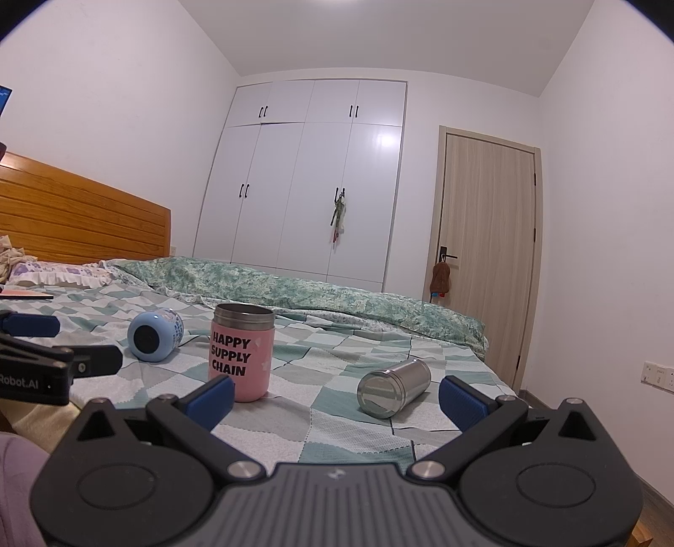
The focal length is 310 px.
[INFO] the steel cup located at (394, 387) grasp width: 6 cm
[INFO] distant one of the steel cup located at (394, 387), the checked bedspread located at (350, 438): The steel cup
